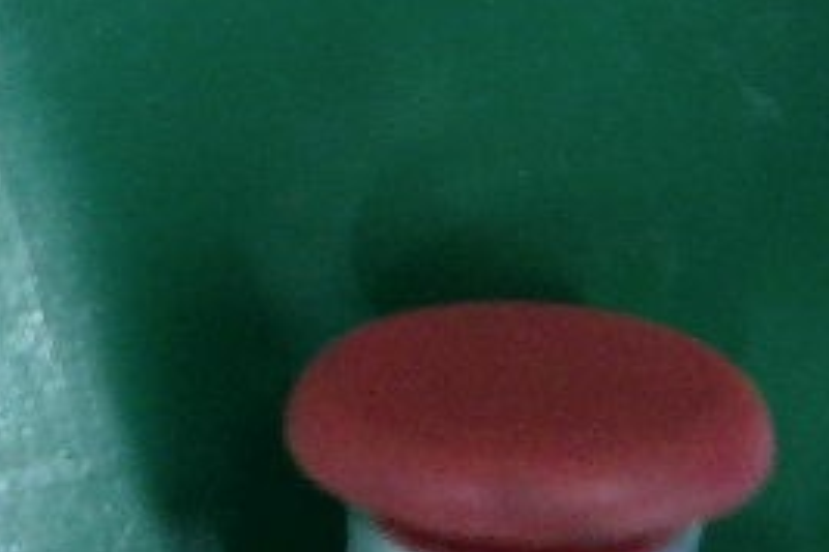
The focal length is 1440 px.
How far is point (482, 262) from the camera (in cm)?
13.3
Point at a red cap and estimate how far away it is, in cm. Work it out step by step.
Location: (510, 435)
Edge pixels: (290, 438), (771, 438)
Size in the image = 771 - 290 = 481 px
Actual size ≈ 4.0 cm
Depth = focal length * actual size / size in the image = 1440 * 4.0 / 481 = 12.0 cm
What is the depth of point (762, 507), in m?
0.141
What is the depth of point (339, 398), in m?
0.120
